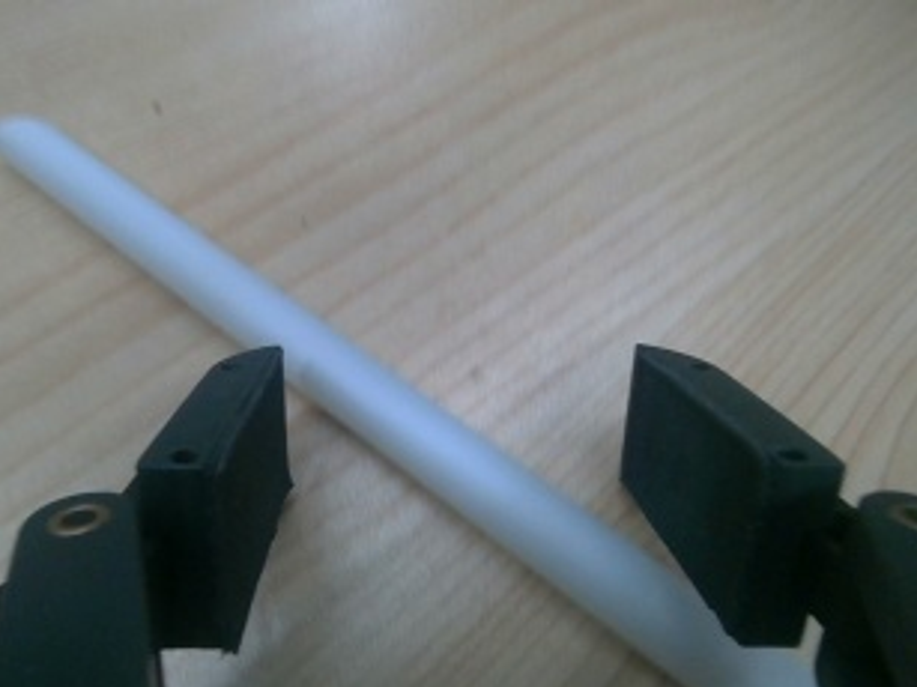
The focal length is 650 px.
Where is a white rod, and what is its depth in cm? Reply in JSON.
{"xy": [748, 679], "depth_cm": 8.1}
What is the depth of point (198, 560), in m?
0.07
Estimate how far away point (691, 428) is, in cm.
7.9
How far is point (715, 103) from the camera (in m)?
0.15
